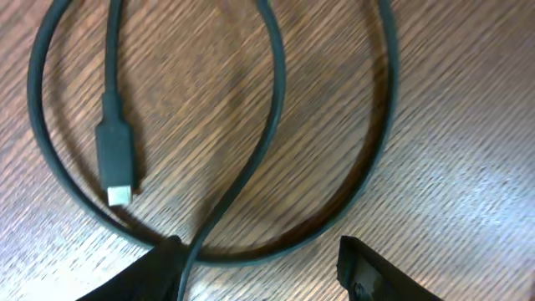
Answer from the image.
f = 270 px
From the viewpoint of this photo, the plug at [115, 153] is 10.1 centimeters away.
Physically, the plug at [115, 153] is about 4.3 centimeters in length.
